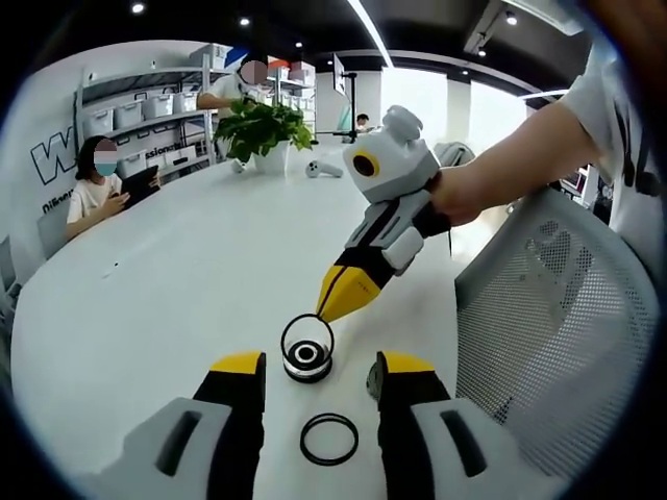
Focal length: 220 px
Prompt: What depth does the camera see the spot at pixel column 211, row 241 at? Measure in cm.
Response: About 37 cm.

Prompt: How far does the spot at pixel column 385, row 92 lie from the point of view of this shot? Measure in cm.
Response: About 403 cm from the camera.

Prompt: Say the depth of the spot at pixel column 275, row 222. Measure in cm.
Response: Maybe 43 cm.

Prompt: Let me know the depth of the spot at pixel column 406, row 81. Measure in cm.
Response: 373 cm from the camera.

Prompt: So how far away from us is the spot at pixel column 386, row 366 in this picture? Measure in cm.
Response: About 9 cm.

